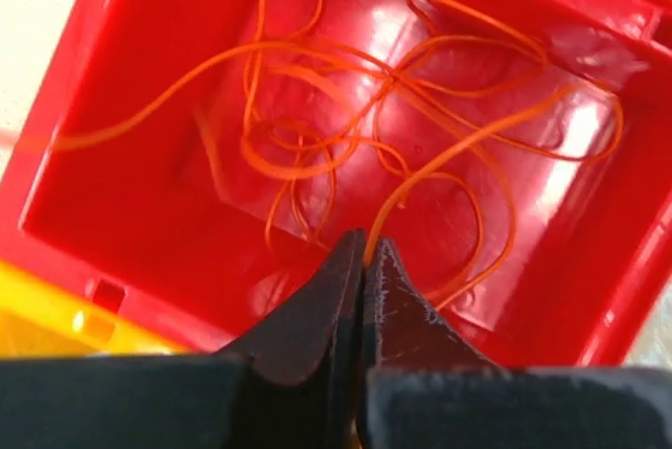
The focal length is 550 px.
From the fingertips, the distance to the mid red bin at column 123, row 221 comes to 0.07 meters.
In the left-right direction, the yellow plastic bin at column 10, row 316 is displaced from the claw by 0.09 meters to the left.
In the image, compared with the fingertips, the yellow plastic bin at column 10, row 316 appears lower.
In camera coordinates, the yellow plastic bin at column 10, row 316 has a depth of 0.14 meters.
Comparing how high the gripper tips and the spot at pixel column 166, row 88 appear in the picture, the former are lower.
